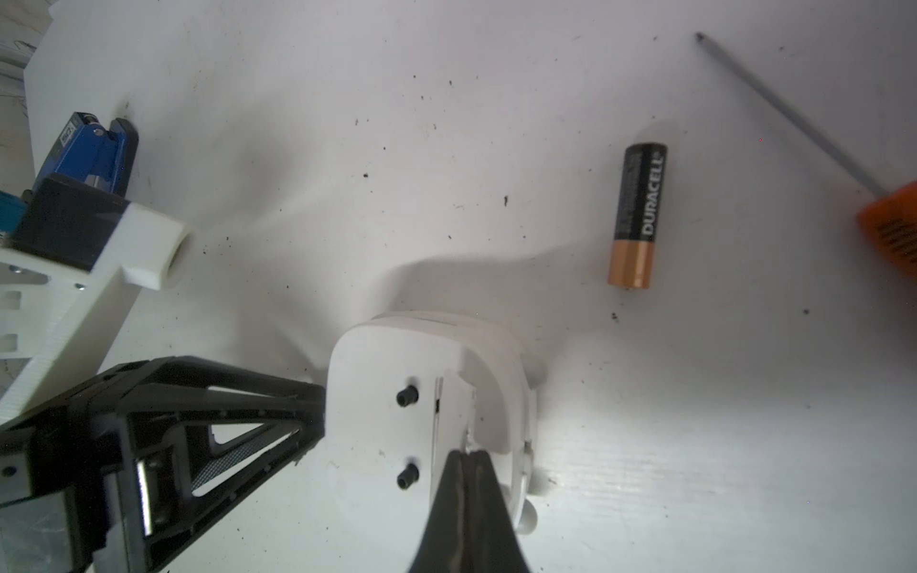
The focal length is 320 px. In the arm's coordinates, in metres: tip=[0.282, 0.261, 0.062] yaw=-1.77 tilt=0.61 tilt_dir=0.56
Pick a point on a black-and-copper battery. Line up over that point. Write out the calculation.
Black-and-copper battery: at (645, 156)
Going straight down, the gripper lands at: (488, 437)
Error right in the picture ~ 0.048 m
Error up in the picture ~ 0.092 m
Picture right, in the arm's axes = (cos(yaw), sin(yaw)) = (cos(-1.77), sin(-1.77)) = (-0.198, -0.980)
Picture up, in the arm's axes = (-sin(yaw), cos(yaw)) = (0.980, -0.198)
Move = error right * picture right + error up * picture up = 0.048 * (-0.198, -0.980) + 0.092 * (0.980, -0.198) = (0.081, -0.065) m
Target = tip + move = (0.282, 0.261) + (0.081, -0.065) = (0.363, 0.196) m
Distance to move = sqrt(0.081**2 + (-0.065)**2) = 0.104 m
Already lined up (within 0.02 m)? 0.104 >= 0.02, so no
